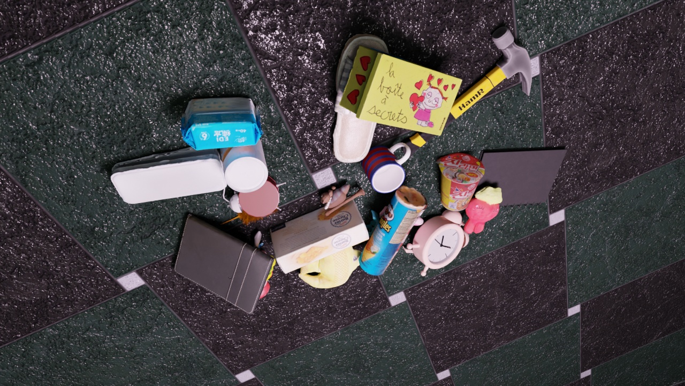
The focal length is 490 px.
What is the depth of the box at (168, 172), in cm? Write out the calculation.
Edge pixels: (113, 182), (223, 166)
Real span ≈ 21.8 cm
Span in pixels = √((223 - 113)² + (182 - 166)²) = 111 px
Depth = focal length × real span / span in pixels = 490 × 21.8 / 111 = 96.2 cm
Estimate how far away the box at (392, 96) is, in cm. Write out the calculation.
Edge pixels: (347, 79), (450, 113)
Real span ≈ 20.2 cm
Span in pixels = √((450 - 347)² + (113 - 79)²) = 108 px
Depth = focal length × real span / span in pixels = 490 × 20.2 / 108 = 91.6 cm
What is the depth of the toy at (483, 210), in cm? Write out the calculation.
Edge pixels: (496, 187), (468, 234)
Real span ≈ 13.4 cm
Span in pixels = √((496 - 468)² + (234 - 187)²) = 55 px
Depth = focal length × real span / span in pixels = 490 × 13.4 / 55 = 119.4 cm
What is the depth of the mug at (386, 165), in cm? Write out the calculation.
Edge pixels: (384, 146), (384, 193)
Real span ≈ 10.1 cm
Span in pixels = 193 - 146 = 47 px
Depth = focal length × real span / span in pixels = 490 × 10.1 / 47 = 105.3 cm
